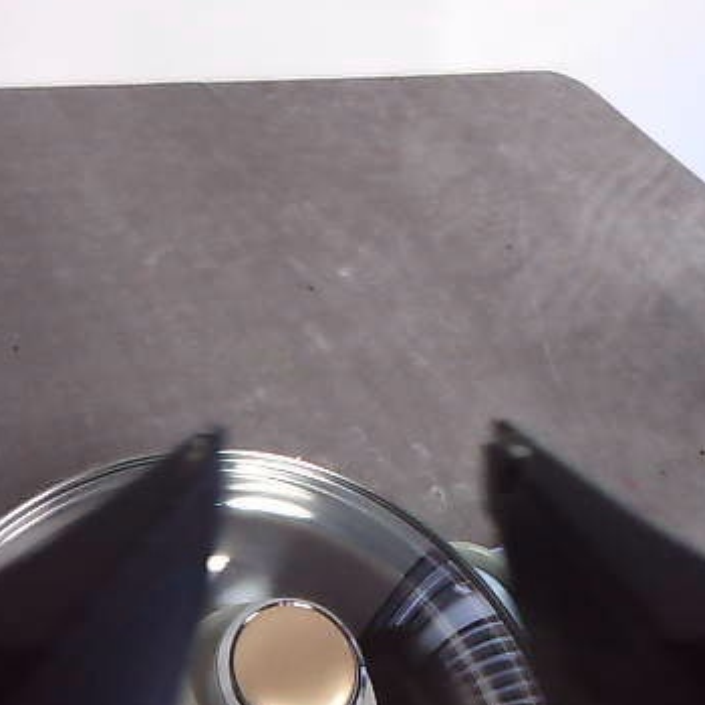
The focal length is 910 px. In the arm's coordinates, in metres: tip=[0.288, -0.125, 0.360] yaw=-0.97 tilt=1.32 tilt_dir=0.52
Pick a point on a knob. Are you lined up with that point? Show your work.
Knob: pixel (295, 669)
Going straight down, the gripper lands: below the image
Error right in the image ≈ 0.027 m
Error up in the image ≈ 0.057 m
Image right, in the arm's axes = (cos(yaw), sin(yaw)) = (cos(-0.97), sin(-0.97)) = (0.565, -0.825)
Image up, in the arm's axes = (-sin(yaw), cos(yaw)) = (0.825, 0.565)
Move = error right × image right + error up × image up = 0.027 × (0.565, -0.825) + 0.057 × (0.825, 0.565) = (0.062, 0.010) m
Target = tip + move = (0.288, -0.125) + (0.062, 0.010) = (0.350, -0.115) m
Length of the move = √(0.062² + 0.010²) = 0.063 m
Lined up (within 0.02 m)? 0.063 ≥ 0.02, so no
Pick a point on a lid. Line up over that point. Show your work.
Lid: pixel (365, 560)
Going straight down, the gripper lands: below the image
Error right in the image ≈ 0.071 m
Error up in the image ≈ 0.155 m
Image right, in the arm's axes = (cos(yaw), sin(yaw)) = (cos(-0.97), sin(-0.97)) = (0.565, -0.825)
Image up, in the arm's axes = (-sin(yaw), cos(yaw)) = (0.825, 0.565)
Move = error right × image right + error up × image up = 0.071 × (0.565, -0.825) + 0.155 × (0.825, 0.565) = (0.168, 0.029) m
Target = tip + move = (0.288, -0.125) + (0.168, 0.029) = (0.456, -0.096) m
Length of the move = √(0.168² + 0.029²) = 0.170 m
Already lined up (within 0.02 m)? 0.170 ≥ 0.02, so no
